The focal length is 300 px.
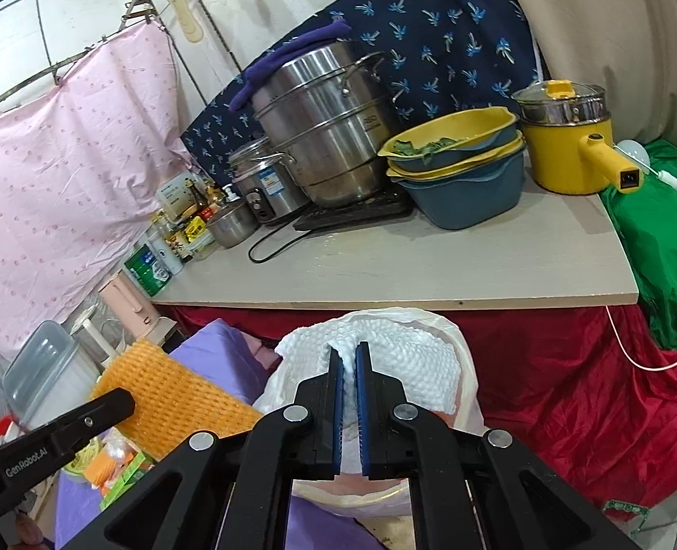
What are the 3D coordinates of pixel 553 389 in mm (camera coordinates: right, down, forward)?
(450, 241, 485)

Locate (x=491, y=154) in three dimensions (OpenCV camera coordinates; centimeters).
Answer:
(19.6, -15.7, 33.4)

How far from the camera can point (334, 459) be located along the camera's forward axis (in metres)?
0.07

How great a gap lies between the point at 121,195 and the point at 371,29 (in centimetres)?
113.4

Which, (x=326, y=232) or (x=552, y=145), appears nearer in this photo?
(x=552, y=145)

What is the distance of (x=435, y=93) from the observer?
704 mm

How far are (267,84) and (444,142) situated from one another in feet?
1.11

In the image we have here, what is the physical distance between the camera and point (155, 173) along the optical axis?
45.13 inches

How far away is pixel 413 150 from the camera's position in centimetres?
51.6

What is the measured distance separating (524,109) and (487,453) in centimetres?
49.0

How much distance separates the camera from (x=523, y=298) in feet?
0.91

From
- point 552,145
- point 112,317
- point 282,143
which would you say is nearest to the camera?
point 552,145

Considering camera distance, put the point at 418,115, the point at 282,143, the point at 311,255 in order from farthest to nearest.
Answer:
1. the point at 418,115
2. the point at 311,255
3. the point at 282,143

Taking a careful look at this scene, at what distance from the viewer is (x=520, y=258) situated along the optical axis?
32.4cm

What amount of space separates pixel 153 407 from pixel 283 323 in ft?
1.80

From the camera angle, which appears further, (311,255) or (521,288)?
(311,255)

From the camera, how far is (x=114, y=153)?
96.2cm

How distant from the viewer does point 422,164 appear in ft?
1.22

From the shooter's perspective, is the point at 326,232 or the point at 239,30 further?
the point at 239,30

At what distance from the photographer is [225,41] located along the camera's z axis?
2.892 ft

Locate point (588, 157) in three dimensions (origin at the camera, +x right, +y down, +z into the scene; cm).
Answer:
(33.5, -16.1, 28.1)

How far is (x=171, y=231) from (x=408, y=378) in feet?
4.14

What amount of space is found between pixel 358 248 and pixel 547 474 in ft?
1.65
